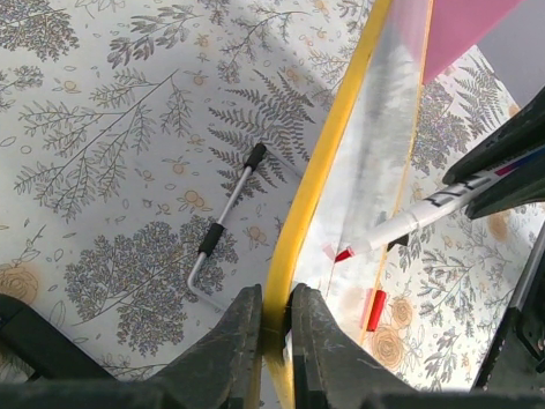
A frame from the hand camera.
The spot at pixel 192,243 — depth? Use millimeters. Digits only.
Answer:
378
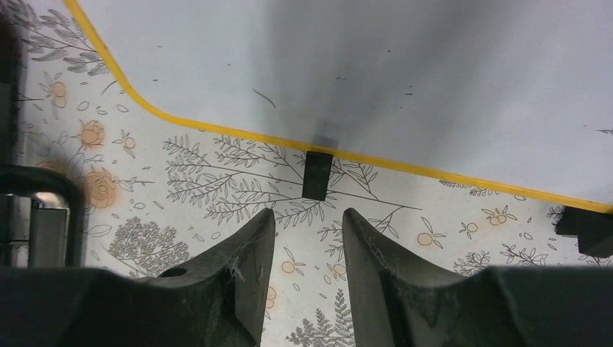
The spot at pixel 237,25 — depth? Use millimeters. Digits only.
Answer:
113
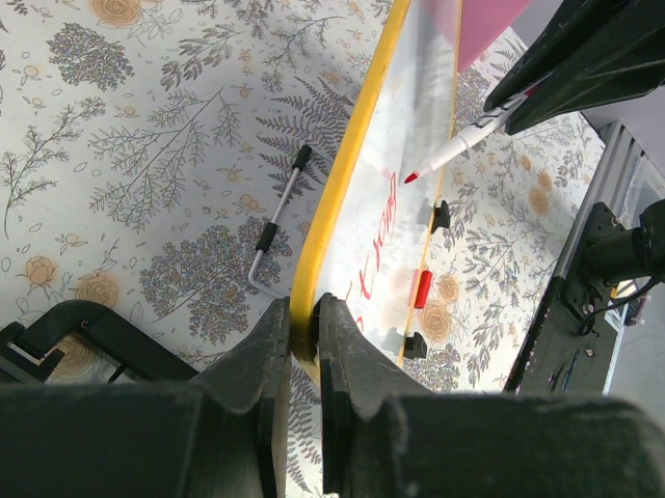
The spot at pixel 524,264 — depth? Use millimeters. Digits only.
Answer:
549
